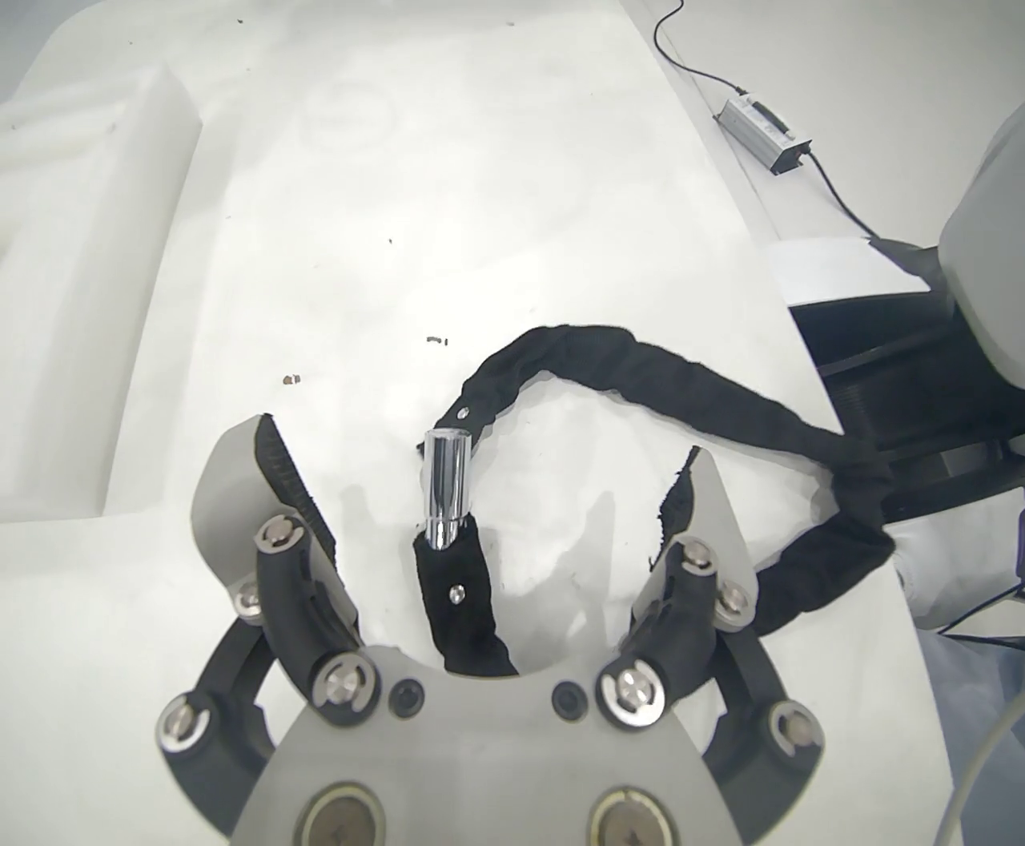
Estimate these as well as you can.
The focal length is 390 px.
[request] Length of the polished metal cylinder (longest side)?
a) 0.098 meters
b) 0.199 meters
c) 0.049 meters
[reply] c) 0.049 meters
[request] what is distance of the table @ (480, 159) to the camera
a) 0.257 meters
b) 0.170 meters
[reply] a) 0.257 meters
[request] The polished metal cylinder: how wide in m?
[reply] 0.018 meters
